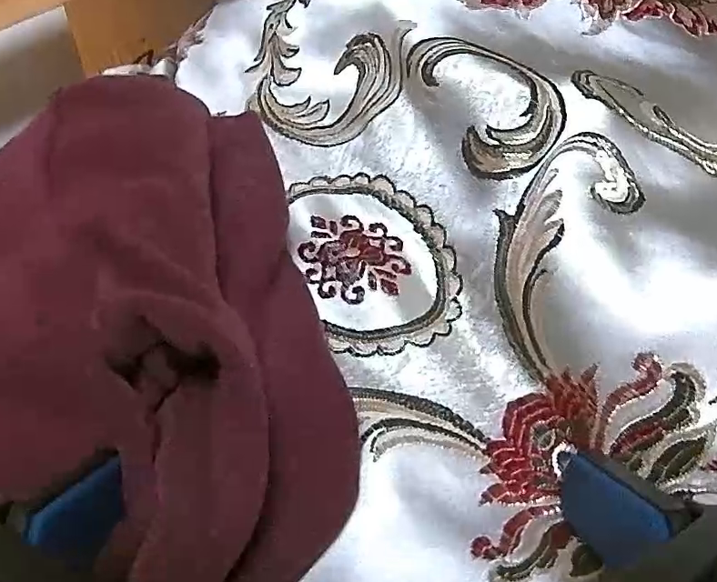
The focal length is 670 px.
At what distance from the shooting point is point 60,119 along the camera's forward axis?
0.237 meters

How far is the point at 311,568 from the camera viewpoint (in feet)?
0.439

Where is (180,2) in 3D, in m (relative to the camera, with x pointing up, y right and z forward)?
(0.207, -0.126, 0.440)

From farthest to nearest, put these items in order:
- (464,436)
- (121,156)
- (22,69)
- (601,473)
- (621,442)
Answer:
(22,69) → (121,156) → (464,436) → (621,442) → (601,473)

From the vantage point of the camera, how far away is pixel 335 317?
208mm

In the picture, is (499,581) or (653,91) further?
(653,91)

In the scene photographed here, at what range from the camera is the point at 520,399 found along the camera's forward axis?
6.47 inches

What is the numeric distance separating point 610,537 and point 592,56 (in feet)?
0.576

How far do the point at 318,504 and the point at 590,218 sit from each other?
10.0 centimetres

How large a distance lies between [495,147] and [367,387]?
3.48 inches

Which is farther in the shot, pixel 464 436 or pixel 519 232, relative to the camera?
pixel 519 232

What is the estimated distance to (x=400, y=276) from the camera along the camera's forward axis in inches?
8.48

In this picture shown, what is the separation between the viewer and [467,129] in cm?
22.1

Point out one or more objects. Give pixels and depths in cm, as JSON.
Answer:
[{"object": "bedspread", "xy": [661, 145], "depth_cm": 18.7}]

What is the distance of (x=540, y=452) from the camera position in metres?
0.149

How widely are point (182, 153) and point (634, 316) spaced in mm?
147

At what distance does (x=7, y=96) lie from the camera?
0.450 meters

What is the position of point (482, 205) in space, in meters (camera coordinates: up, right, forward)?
(0.026, 0.038, 0.205)
